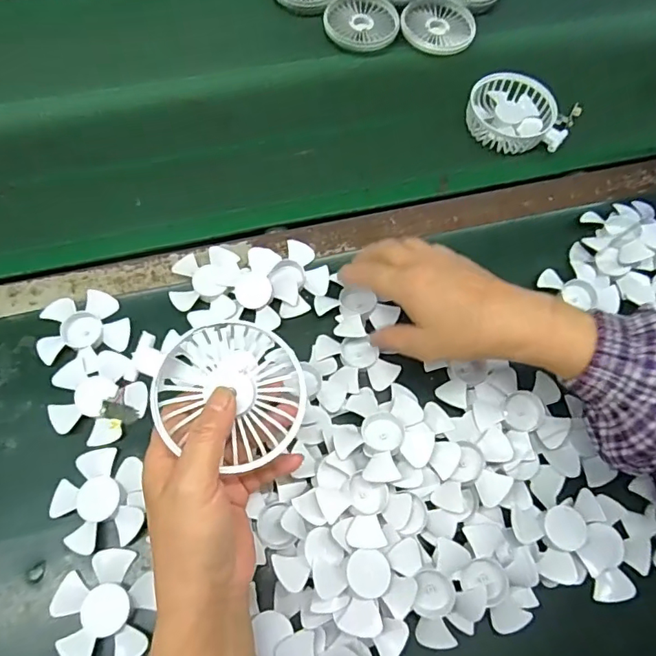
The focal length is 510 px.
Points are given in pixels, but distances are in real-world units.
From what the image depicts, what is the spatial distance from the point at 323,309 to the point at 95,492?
22.8cm

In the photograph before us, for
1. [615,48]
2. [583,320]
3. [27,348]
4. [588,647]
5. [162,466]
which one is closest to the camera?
[162,466]

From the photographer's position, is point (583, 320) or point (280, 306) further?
point (280, 306)

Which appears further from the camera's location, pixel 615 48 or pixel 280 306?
pixel 615 48

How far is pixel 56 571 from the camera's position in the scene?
0.367m

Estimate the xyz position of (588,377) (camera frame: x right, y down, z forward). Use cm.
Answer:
(16.6, 3.2, 33.0)

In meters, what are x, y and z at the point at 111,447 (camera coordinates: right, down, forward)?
(-0.168, 0.092, 0.397)

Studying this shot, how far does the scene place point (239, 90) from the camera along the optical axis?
0.601 m

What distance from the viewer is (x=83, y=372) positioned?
416mm

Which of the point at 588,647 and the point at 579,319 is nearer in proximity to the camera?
the point at 579,319

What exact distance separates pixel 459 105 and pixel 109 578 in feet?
1.882

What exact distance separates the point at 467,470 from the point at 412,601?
0.101 metres

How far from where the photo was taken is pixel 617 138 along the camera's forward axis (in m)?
0.581

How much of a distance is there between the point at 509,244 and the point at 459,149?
0.136m

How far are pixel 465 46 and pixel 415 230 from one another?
27.2 cm

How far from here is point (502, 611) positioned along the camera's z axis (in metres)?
0.364

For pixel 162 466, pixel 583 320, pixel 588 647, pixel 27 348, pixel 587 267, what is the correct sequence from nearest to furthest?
pixel 162 466 < pixel 583 320 < pixel 588 647 < pixel 27 348 < pixel 587 267

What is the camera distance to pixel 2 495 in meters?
0.382

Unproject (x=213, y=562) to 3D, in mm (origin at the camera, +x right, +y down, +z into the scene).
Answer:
(-62, 127, 278)

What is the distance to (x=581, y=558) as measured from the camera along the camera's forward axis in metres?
0.383

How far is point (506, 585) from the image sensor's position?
14.36 inches

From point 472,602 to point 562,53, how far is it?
60.6 centimetres

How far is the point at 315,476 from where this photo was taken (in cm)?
38.2
